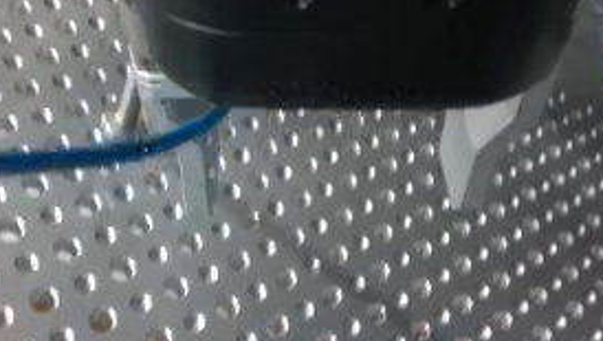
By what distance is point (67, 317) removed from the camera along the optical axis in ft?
0.710

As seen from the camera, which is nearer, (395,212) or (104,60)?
(104,60)

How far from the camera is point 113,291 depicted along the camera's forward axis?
22.8cm

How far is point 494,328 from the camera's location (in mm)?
290

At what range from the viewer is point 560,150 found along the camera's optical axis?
0.385 metres

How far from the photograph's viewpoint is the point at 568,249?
34.0 centimetres

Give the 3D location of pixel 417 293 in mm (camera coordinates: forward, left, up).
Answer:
(282, -48, -51)

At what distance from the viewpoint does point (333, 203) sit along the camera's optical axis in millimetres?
292

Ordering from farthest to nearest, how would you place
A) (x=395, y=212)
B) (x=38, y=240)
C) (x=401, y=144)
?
(x=401, y=144)
(x=395, y=212)
(x=38, y=240)

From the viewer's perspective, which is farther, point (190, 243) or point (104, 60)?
point (104, 60)

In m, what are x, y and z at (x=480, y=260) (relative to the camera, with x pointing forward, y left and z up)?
(0.310, -0.082, -0.041)

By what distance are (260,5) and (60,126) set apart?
199 mm

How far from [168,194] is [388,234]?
0.319ft

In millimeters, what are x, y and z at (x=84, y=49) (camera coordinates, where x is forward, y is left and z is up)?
(282, 92, 52)

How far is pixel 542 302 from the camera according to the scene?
12.22 inches

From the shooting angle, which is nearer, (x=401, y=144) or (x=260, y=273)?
(x=260, y=273)

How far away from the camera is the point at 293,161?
0.295 metres

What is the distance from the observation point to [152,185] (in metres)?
0.259

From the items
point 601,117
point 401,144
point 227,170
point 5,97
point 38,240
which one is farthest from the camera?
point 601,117

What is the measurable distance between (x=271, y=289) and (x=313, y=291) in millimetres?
18

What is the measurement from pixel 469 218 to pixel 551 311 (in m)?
0.054

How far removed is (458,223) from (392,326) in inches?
2.83

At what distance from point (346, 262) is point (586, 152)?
19.5 centimetres
